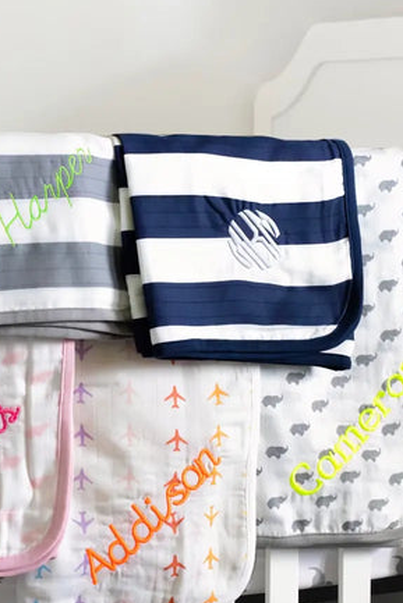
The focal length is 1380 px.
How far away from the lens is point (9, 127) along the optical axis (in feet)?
6.69

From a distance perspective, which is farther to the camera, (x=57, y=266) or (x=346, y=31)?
(x=346, y=31)

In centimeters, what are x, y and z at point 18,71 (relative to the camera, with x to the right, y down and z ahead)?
(-27, -34, 203)

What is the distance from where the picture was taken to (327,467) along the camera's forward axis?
4.60ft

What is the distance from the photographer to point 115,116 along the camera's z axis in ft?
6.84

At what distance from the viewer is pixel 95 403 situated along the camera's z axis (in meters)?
1.30

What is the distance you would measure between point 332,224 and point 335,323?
0.32 feet

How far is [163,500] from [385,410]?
0.86ft

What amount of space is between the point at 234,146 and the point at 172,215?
10 centimetres

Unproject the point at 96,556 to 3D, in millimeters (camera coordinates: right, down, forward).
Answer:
(-100, 243, 1304)

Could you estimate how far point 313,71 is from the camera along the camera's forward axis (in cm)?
198

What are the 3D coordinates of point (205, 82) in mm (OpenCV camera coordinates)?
(6, -335, 2130)

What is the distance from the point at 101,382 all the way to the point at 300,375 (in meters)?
0.21

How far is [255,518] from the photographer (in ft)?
4.49

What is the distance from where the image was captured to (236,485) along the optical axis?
1343 millimetres

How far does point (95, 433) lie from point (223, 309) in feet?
0.55

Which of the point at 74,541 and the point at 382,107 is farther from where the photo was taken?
the point at 382,107

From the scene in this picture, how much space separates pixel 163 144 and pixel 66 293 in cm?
17

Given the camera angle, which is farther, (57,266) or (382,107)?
(382,107)

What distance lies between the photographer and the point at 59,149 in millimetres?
1252

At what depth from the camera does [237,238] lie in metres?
1.31
